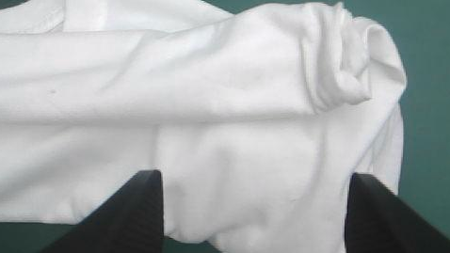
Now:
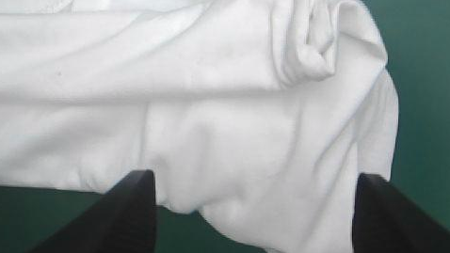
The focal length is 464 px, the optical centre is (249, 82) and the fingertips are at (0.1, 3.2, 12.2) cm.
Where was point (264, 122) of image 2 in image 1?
[286, 145]
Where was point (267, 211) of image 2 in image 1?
[292, 235]
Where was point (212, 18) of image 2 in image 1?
[237, 40]
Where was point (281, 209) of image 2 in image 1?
[306, 232]
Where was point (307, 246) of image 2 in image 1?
out of view
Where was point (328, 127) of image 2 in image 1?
[353, 149]
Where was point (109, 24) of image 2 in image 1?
[112, 44]
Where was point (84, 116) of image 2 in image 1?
[81, 140]
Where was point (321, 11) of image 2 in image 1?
[353, 36]
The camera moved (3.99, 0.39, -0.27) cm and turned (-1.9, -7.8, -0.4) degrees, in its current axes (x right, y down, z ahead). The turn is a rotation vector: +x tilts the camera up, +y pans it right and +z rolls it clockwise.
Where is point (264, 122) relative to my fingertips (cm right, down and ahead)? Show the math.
Same point in image 1: (286, 145)
Lens distortion: small
With the camera's turn undone = (286, 145) rotated by (1.9, 7.8, 0.4) degrees = (350, 131)
Disparity in x = 350 - 264 = 86 px
Pixels from centre = 350 - 249 = 101 px
Depth = (focal length * move right - pixels from centre * move ahead) / disparity = (464 * 3.99 - 101 * (-0.27)) / 86 = (1851.36 - (-27.27)) / 86 = 1878.63 / 86 = 21.8 cm
Right of the camera = (x - centre x) * depth / focal length = (264 - 249) * 21.8 / 464 = 0.7 cm
Down from the camera = (y - centre y) * depth / focal length = (122 - 82) * 21.8 / 464 = 1.9 cm
Offset = (right, down, depth) - fingertips = (0.7, 1.9, 21.8) - (0.1, 3.2, 12.2) = (0.6, -1.3, 9.6) cm
Would closing now pinch that exact spot? no
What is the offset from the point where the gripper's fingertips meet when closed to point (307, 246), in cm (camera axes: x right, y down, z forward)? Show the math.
Same point in image 1: out of view, so can't triangulate
Estimated depth ~ 22.9 cm
Right of the camera = (x - centre x) * depth / focal length = (307 - 249) * 22.9 / 464 = 2.9 cm
Down from the camera = (y - centre y) * depth / focal length = (246 - 82) * 22.9 / 464 = 8.1 cm
Offset = (right, down, depth) - fingertips = (2.9, 8.1, 22.9) - (0.1, 3.2, 12.2) = (2.8, 4.9, 10.7) cm
Would closing now pinch that exact spot? no
